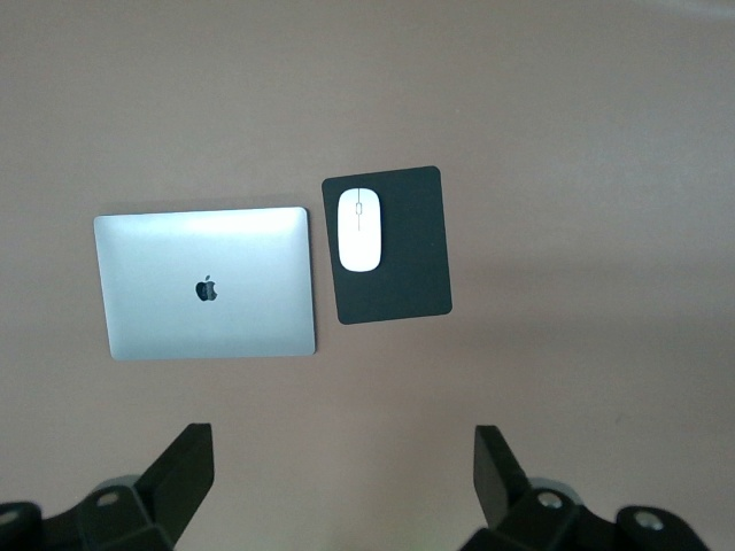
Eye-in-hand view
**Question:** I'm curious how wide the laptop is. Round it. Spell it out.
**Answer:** twenty-one centimetres

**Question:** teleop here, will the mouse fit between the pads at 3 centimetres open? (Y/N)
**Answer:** N

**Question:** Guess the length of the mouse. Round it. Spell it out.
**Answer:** eleven centimetres

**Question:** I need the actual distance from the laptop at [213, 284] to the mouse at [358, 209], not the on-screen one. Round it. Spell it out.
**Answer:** twenty-three centimetres

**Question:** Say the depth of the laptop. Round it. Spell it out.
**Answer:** sixty-three centimetres

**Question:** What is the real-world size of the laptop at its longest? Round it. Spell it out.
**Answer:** thirty centimetres

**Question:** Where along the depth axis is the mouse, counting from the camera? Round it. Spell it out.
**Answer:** sixty-one centimetres

